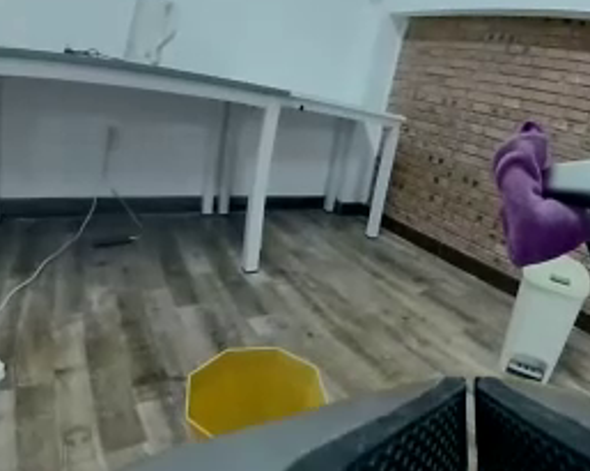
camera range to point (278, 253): 5.9 feet.
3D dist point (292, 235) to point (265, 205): 1.3 feet.
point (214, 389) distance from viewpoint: 2.1 feet.
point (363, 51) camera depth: 6.8 feet.
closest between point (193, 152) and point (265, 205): Point (193, 152).
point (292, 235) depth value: 6.7 feet.
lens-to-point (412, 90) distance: 6.7 feet.
